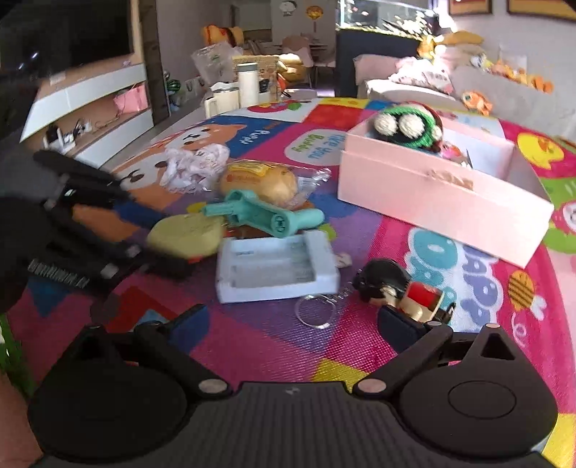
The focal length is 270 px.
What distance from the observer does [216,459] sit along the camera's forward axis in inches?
1.30

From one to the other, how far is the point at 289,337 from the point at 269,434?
0.372ft

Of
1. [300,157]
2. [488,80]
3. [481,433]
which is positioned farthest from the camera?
[488,80]

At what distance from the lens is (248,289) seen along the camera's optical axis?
0.543ft

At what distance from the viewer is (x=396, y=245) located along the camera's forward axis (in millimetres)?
211

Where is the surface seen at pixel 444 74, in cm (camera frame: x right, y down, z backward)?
(112.6, -117.7, -147.6)

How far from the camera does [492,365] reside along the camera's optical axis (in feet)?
0.17

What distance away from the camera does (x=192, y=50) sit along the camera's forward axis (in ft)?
10.21

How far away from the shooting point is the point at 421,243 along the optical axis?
0.696 feet

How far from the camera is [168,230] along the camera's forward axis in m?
0.18

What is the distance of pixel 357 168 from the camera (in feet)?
0.76

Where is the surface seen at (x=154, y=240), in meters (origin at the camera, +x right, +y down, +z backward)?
(-0.096, 0.004, -0.177)

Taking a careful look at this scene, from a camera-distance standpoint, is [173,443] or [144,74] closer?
[173,443]

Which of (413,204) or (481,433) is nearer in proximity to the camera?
(481,433)

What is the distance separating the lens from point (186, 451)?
0.03 metres

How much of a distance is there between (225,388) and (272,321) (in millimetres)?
107

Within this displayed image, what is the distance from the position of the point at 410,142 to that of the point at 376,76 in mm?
2055

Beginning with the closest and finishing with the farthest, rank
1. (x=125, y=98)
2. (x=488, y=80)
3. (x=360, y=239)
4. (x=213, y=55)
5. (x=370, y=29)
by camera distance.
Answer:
(x=360, y=239) < (x=213, y=55) < (x=488, y=80) < (x=370, y=29) < (x=125, y=98)

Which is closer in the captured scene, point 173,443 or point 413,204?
point 173,443

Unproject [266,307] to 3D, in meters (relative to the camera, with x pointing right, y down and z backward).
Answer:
(-0.014, 0.047, -0.169)

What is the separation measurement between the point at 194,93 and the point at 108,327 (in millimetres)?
4249

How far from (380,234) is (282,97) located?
1.15 meters

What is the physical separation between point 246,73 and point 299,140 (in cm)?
52.2
